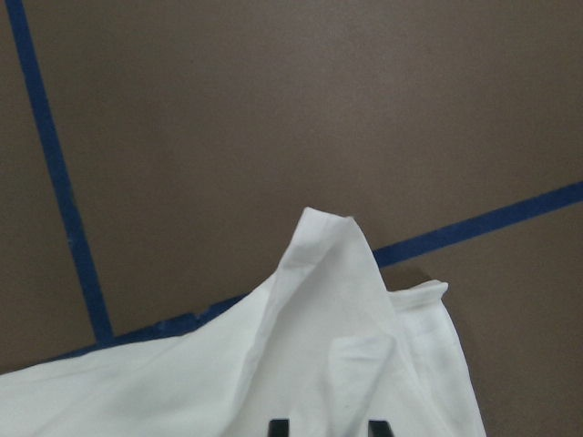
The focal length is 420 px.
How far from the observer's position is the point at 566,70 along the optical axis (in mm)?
226

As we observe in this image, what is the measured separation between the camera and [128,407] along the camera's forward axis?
203 millimetres

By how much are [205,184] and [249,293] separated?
6.3 cm

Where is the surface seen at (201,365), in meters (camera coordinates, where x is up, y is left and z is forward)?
(-0.071, 0.044, 0.202)

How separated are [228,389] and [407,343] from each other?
8.9 centimetres

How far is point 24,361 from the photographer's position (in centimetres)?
21.8

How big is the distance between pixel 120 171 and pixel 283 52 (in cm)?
11.1

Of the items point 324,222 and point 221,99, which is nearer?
point 324,222

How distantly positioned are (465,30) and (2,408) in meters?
0.312

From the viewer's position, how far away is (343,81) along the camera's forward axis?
0.231 meters

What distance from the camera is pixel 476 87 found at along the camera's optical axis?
0.745 ft

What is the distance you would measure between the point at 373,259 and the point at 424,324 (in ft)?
0.139

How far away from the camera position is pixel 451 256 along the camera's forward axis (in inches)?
8.48

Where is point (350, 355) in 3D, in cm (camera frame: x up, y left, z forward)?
(-6.4, -2.7, 19.6)

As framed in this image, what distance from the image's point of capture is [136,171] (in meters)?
0.229

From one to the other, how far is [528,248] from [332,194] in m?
0.103

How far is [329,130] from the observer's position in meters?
0.227

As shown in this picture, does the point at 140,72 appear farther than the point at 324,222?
Yes

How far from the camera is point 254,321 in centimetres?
20.4

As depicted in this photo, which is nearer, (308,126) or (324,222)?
(324,222)

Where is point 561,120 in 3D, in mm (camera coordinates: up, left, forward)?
(51, -142, 222)
